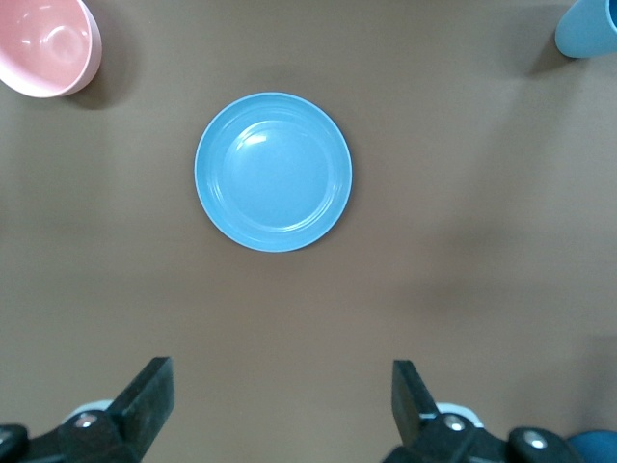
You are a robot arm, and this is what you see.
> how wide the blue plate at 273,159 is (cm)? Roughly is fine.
20 cm.
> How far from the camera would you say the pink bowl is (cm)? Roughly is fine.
46 cm.
